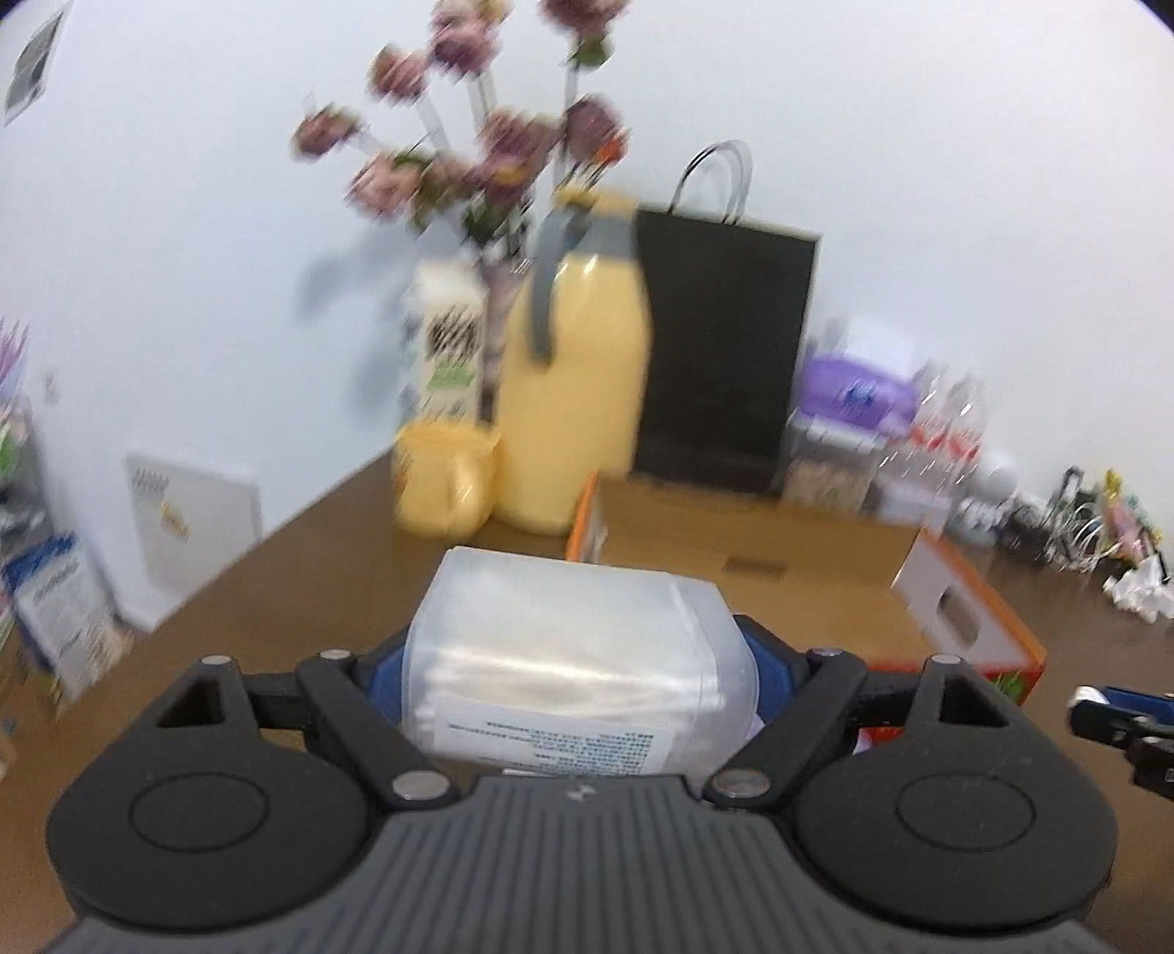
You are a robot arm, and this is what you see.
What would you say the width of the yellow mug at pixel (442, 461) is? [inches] About 3.7 in.
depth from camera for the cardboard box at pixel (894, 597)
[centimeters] 46.4 cm from the camera.
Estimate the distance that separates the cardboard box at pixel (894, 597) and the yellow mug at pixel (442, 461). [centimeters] Straight line: 44.0 cm.
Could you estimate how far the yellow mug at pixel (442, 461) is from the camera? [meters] 0.449 m.
